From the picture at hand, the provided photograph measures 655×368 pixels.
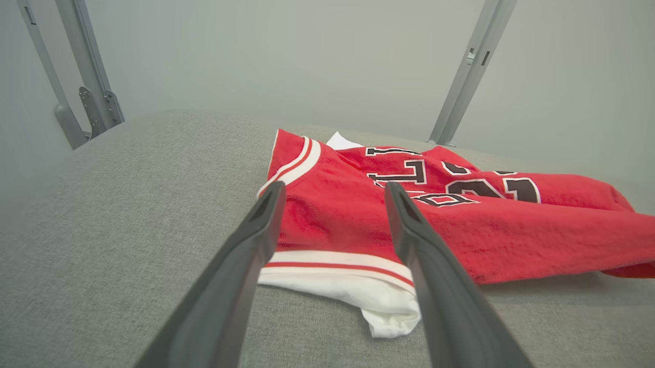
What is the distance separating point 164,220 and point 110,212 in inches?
2.02

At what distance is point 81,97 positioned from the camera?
0.673 meters

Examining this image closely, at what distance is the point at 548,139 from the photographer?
2.413 feet

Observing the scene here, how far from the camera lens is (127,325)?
0.514 ft

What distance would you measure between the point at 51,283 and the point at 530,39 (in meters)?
0.914

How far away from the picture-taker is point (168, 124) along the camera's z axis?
370 millimetres

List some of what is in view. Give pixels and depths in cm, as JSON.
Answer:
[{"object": "garment", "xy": [486, 230], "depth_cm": 19.4}]

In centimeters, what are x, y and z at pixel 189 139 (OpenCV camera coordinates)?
(-18.5, -5.0, 33.6)

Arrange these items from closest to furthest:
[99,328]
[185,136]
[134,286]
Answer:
[99,328]
[134,286]
[185,136]

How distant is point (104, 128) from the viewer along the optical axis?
2.469ft

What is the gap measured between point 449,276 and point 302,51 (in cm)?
67.1

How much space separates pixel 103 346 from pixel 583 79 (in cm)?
101.6

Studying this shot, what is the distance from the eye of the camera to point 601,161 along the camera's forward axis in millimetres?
764

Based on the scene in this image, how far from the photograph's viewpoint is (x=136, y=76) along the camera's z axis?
68.7 centimetres

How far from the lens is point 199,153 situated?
0.310m

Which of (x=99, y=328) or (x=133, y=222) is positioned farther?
(x=133, y=222)

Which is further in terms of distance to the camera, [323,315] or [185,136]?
[185,136]

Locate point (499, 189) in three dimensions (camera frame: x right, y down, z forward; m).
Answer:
(0.160, 0.012, 0.229)
